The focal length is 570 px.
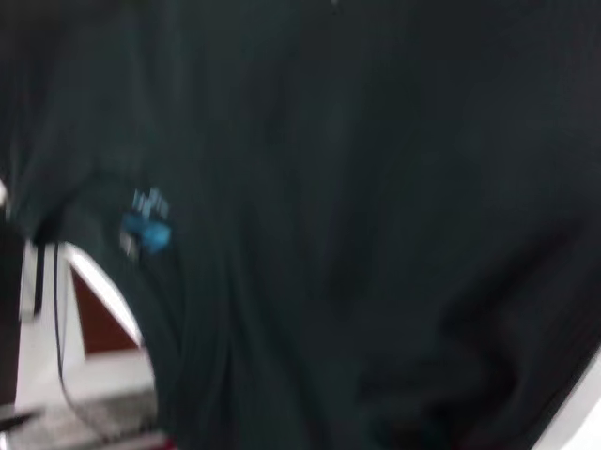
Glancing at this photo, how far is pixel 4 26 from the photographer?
0.442 m

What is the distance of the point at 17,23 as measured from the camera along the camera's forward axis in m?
0.432

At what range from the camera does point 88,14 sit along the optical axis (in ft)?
1.231

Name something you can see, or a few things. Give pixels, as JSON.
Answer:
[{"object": "shirt", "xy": [376, 234]}]
